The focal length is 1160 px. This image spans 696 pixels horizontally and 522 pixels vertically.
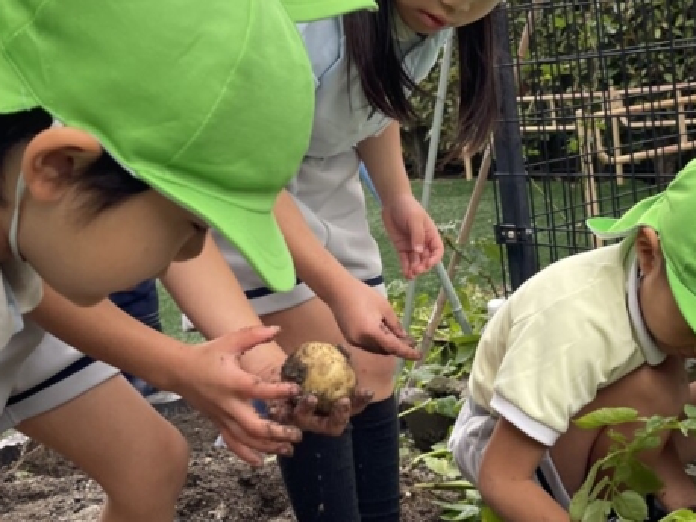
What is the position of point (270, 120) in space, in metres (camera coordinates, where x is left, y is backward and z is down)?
(0.06, -0.85, -0.10)

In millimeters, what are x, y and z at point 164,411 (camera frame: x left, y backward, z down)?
(453, -2936, 376)

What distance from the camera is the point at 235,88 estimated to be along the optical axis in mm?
825

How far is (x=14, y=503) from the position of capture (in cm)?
241

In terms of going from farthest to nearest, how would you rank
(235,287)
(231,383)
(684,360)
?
(684,360), (235,287), (231,383)

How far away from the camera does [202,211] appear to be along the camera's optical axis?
32.4 inches

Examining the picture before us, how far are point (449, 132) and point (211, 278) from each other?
2557 mm

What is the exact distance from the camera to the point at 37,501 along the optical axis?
242cm

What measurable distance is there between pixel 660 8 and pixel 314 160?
2.41 meters

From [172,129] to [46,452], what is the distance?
2.03 m

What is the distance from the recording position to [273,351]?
136 centimetres

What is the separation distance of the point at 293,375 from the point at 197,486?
3.70ft

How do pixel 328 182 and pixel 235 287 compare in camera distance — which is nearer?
pixel 235 287

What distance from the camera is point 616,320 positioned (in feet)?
5.10

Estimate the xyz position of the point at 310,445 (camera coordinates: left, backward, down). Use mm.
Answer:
(50, -1582, 250)

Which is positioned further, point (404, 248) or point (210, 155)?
point (404, 248)

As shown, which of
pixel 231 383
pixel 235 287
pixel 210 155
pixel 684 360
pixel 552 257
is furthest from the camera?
pixel 552 257

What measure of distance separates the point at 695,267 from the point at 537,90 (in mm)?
1753

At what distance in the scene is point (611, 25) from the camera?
4008mm

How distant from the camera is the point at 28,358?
129 centimetres

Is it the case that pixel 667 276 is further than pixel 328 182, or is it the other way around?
pixel 328 182

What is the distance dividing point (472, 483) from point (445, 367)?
31.4 inches

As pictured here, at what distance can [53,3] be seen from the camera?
838 mm
